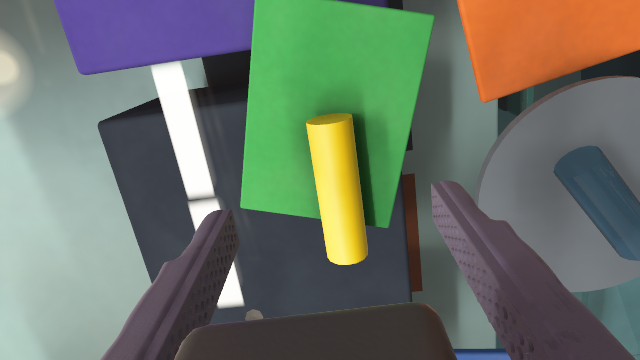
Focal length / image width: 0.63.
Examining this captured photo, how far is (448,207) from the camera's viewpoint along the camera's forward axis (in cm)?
14.0

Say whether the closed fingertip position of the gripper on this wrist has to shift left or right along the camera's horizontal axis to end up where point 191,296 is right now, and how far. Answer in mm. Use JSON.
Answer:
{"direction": "left", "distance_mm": 42}

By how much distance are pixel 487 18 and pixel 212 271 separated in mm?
171

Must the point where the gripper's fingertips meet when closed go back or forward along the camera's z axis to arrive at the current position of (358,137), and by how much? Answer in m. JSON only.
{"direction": "forward", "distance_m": 0.056}

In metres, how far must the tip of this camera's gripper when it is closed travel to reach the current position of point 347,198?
0.045

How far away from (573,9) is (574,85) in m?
0.037

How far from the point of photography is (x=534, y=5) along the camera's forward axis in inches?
7.66

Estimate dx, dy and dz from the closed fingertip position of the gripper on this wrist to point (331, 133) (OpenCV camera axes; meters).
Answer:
(0.000, -0.037, 0.031)

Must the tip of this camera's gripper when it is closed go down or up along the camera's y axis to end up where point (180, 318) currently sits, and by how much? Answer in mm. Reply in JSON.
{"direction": "down", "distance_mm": 22}

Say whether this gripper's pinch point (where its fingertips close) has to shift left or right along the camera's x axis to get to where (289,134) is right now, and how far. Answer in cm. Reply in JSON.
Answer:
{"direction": "left", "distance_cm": 2.2}

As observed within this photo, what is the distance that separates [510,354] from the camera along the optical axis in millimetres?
98

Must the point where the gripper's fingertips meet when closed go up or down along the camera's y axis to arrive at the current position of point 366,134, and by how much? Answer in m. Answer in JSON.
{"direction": "up", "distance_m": 0.039}

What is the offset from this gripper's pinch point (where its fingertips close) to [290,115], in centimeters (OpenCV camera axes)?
(-2.1, -4.9, 5.3)

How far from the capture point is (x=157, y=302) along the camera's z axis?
0.111 meters

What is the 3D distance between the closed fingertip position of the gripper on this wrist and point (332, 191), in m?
0.043

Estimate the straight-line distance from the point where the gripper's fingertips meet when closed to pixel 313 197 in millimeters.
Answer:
70

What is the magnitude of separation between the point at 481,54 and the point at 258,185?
0.138m

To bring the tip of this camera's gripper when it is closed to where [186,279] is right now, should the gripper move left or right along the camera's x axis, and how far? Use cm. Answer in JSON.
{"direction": "left", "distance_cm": 4.5}

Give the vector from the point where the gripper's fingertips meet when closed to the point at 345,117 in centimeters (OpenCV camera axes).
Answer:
(0.8, -4.6, 3.8)

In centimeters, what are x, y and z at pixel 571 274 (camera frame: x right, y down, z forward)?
(14.1, 5.3, 22.8)
